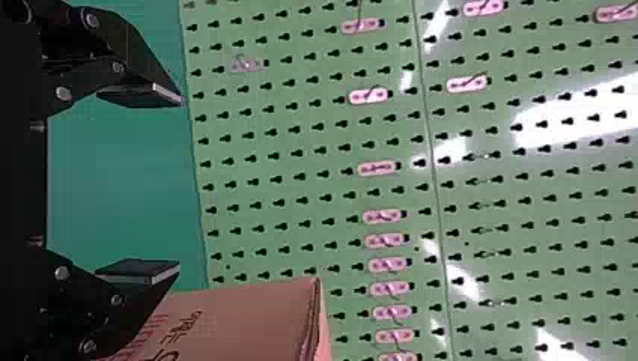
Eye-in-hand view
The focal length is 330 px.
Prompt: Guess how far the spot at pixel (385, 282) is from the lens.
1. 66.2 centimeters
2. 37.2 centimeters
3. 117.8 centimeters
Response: 1

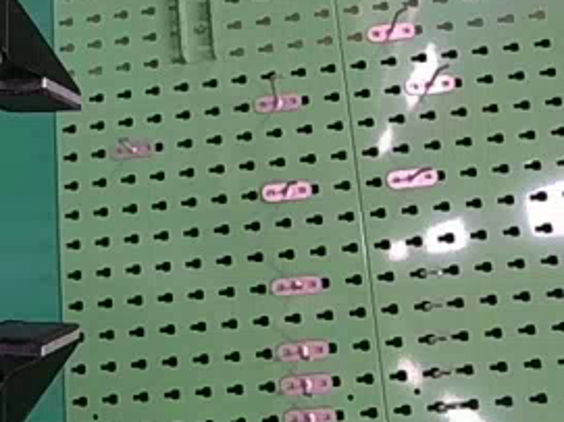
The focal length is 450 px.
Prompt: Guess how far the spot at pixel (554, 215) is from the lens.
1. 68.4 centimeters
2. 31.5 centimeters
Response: 1

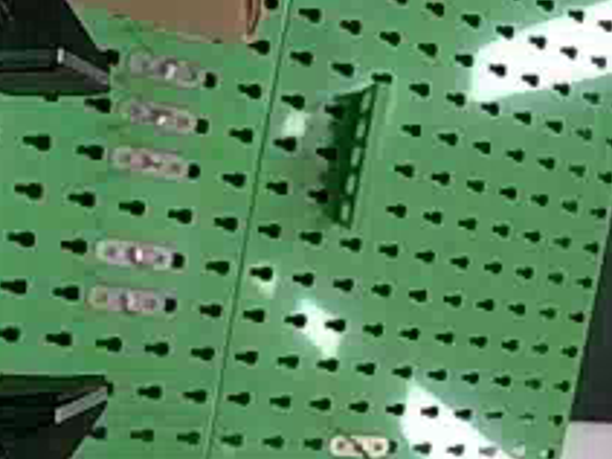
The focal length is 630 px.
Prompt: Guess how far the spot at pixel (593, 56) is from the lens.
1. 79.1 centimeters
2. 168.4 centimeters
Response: 1

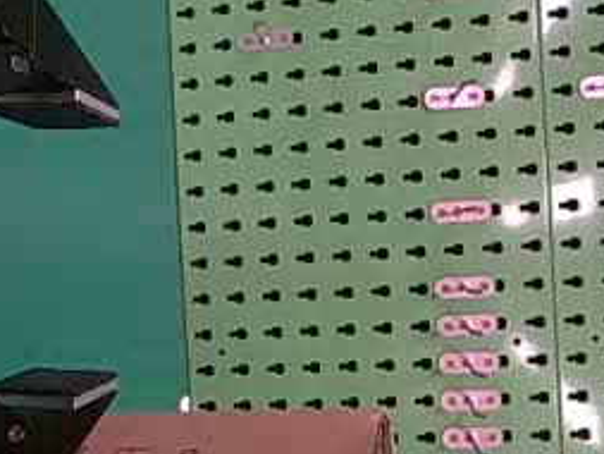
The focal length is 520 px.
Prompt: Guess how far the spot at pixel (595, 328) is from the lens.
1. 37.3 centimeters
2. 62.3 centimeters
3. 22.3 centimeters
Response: 2

